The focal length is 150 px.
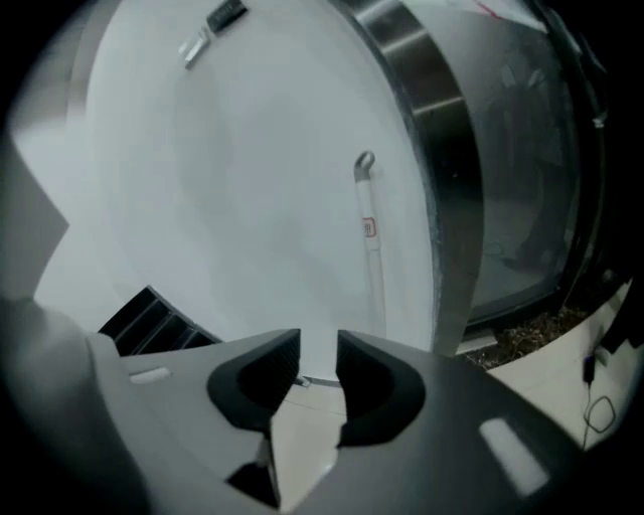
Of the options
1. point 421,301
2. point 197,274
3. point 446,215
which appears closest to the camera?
point 446,215

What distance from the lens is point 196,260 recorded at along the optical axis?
434 mm

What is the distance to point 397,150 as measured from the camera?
17.8cm

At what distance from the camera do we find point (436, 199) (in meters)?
0.186

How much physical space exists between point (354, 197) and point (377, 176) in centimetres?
4.8

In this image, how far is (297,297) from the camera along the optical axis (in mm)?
387

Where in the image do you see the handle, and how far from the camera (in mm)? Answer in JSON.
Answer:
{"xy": [372, 247], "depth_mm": 269}

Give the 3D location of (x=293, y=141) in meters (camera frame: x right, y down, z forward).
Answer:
(-0.045, -0.180, 0.204)

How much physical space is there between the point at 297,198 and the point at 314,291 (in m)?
0.215

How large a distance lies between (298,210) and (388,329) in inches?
14.41

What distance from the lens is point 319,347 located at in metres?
0.484

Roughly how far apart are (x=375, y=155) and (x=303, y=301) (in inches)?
13.95

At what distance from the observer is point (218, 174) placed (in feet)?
0.857

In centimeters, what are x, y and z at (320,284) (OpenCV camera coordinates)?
(-0.4, 6.5, 34.4)

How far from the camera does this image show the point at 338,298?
0.352m

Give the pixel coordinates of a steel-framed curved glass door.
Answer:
[454, 200]

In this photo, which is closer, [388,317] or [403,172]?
[403,172]

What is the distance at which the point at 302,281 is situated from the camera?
0.352 m
